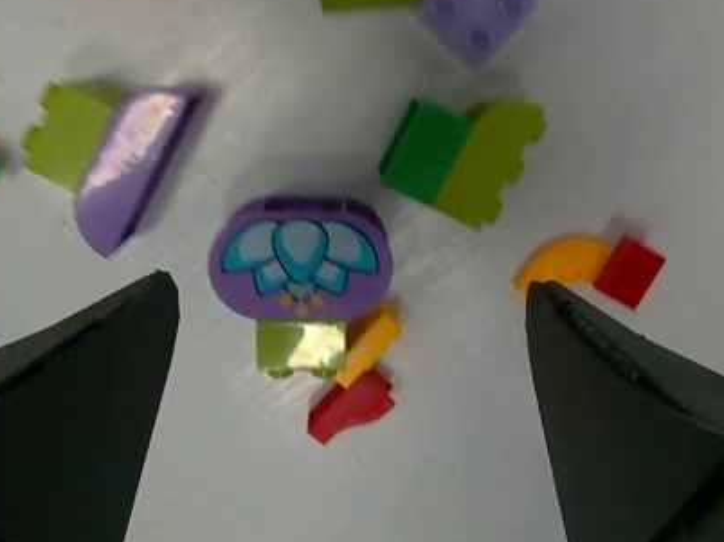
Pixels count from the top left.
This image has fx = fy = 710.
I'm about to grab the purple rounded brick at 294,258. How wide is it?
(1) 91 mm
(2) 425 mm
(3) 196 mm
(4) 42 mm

4

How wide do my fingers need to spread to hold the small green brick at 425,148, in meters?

0.022 m

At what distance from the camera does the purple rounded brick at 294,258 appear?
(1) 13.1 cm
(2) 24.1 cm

2

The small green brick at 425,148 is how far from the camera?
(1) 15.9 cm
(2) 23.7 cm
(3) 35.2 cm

2

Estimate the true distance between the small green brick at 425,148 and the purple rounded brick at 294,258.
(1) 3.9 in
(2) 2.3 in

2

